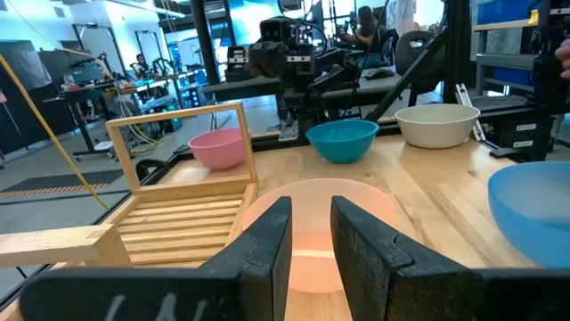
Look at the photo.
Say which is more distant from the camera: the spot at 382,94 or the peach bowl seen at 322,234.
It's the spot at 382,94.
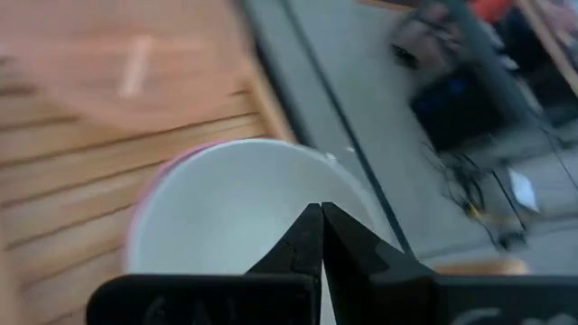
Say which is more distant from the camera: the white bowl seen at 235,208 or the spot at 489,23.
It's the spot at 489,23.
